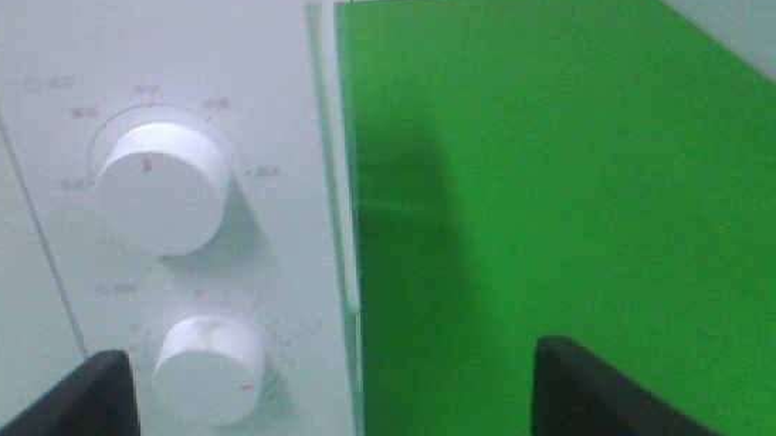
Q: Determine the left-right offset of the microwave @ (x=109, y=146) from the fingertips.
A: 59 millimeters to the left
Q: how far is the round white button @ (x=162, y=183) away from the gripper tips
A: 96 millimeters
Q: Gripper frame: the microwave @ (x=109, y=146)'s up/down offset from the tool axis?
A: 15 millimeters up
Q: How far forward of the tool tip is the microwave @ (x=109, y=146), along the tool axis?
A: 97 millimeters
